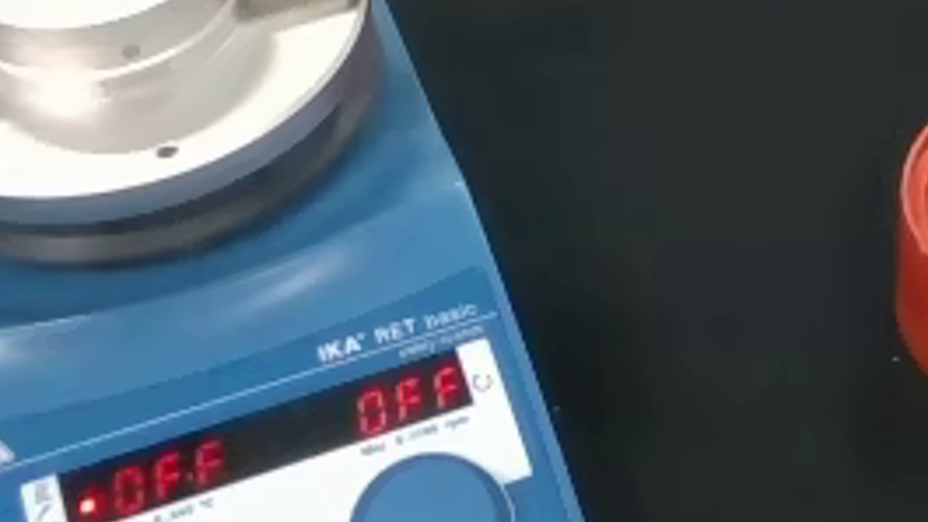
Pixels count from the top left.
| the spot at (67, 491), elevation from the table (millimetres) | 48 |
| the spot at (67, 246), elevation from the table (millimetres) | 70 |
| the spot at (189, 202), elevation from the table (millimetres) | 78 |
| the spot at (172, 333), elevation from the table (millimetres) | 56 |
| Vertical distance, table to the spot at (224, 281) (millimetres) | 58 |
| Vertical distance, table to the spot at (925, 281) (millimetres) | 34 |
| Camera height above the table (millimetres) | 498 |
